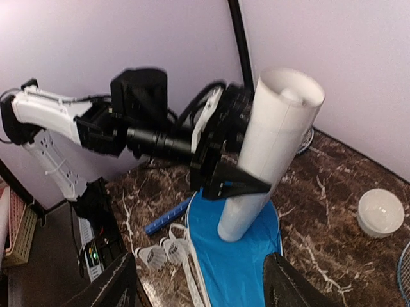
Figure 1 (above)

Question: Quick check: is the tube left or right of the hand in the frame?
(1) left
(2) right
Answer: 2

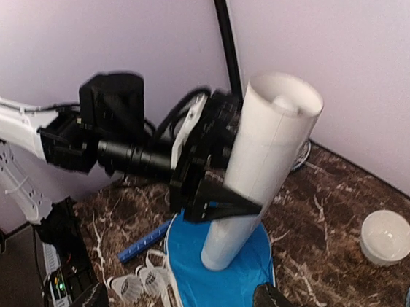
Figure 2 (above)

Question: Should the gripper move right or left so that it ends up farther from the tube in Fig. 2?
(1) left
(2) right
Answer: 1

